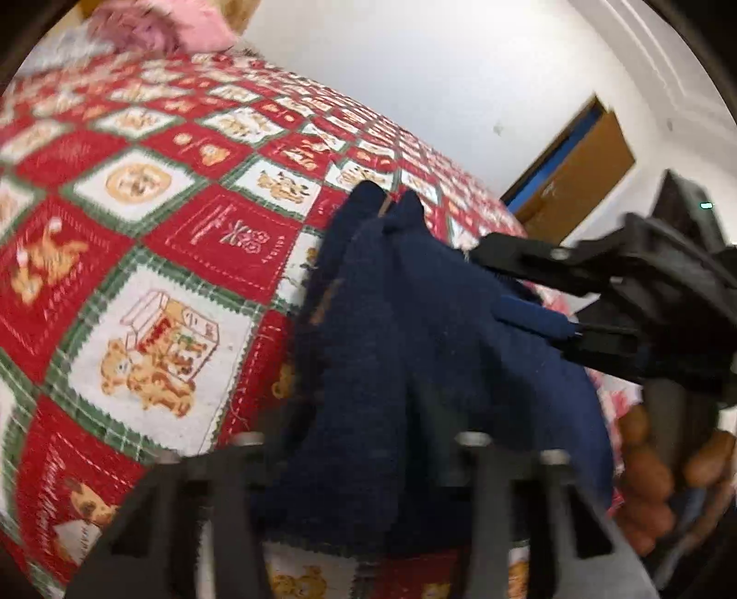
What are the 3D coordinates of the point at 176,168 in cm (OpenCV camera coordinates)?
(-13.0, -10.2, 14.8)

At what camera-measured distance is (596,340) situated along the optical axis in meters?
0.087

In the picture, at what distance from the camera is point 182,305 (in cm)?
10.5

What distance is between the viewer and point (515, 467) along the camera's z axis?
0.061m

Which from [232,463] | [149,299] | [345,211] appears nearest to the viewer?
[232,463]

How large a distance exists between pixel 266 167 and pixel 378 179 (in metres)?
0.155

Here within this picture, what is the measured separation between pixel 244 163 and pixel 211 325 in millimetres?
158

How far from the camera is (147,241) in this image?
0.357 ft

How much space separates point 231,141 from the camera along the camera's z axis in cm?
20.7

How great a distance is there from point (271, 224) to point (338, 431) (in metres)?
0.135

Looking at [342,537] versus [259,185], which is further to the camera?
[259,185]

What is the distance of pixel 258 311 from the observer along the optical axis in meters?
0.126

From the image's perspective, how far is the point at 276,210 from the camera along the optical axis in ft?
0.589

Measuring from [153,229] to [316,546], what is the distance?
16.2cm

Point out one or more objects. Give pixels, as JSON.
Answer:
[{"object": "navy sweater", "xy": [415, 360]}]

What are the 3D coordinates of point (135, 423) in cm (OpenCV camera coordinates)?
(-7.8, 3.8, 6.9)

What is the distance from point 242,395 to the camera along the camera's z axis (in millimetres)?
100

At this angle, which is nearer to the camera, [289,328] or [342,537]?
[342,537]
